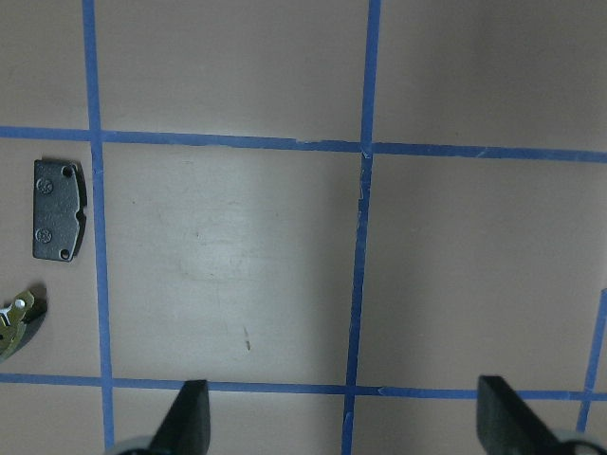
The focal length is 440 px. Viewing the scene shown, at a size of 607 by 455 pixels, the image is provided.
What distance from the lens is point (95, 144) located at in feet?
1.277

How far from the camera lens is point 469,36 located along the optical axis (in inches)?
14.76

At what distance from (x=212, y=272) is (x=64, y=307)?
0.147 metres

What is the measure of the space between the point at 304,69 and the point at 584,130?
25.5 centimetres

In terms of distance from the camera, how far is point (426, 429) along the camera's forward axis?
0.449 m

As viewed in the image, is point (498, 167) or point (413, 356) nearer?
point (498, 167)

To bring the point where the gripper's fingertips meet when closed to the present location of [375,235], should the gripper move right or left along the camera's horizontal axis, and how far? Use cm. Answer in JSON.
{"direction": "right", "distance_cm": 5.2}

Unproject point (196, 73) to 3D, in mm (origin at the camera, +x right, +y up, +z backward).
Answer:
(-94, 134, -378)

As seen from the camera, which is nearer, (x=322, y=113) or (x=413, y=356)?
(x=322, y=113)

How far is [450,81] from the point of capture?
38.2 centimetres

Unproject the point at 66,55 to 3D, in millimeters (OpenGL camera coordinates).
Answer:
(-204, 149, -374)

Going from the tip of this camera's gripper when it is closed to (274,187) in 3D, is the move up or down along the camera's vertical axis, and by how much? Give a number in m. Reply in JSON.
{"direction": "up", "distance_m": 0.096}

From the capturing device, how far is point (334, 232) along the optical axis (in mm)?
407

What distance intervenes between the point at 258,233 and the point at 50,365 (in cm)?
24.4

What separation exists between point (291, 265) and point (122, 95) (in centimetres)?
21.2

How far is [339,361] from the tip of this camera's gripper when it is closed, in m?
0.283

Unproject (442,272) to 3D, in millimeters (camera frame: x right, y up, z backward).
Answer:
(129, -41, -416)

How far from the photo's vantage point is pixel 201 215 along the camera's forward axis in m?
0.403

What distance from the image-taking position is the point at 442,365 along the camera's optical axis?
0.435 metres

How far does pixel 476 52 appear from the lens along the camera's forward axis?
0.378 meters

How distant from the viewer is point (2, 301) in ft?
1.365

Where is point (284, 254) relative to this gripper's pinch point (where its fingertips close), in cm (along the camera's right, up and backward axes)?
(-3.3, 3.4, -25.1)

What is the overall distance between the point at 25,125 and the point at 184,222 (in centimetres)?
16.1

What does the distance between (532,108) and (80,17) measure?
397 mm
